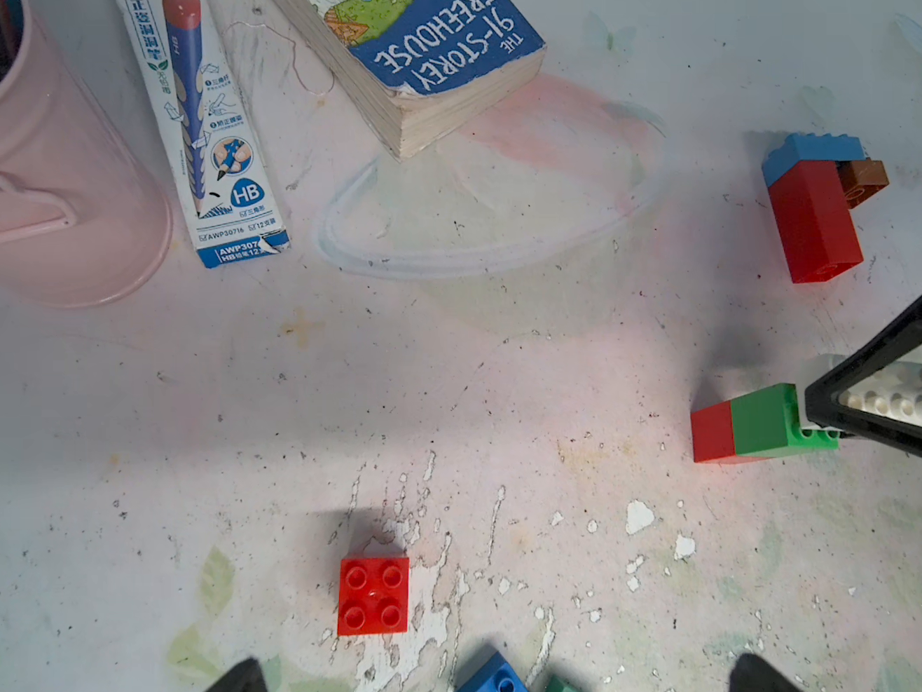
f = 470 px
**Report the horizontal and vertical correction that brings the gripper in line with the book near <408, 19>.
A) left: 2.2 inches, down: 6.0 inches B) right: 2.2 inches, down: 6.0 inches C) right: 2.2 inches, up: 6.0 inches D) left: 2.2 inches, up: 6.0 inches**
D

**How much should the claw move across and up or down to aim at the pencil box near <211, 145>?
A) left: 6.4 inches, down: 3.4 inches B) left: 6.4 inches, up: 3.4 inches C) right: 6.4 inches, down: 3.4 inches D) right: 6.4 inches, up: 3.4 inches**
B

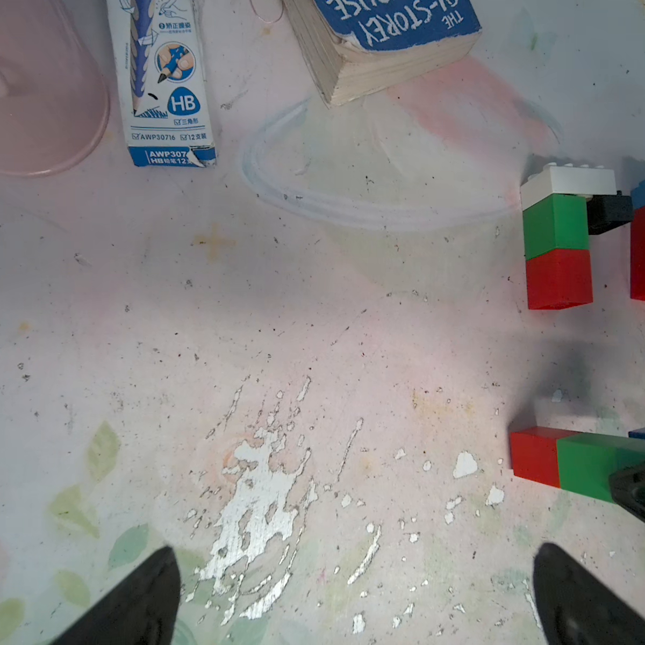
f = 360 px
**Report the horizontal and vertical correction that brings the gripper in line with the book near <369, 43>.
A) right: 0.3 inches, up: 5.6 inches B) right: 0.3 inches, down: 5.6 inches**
A

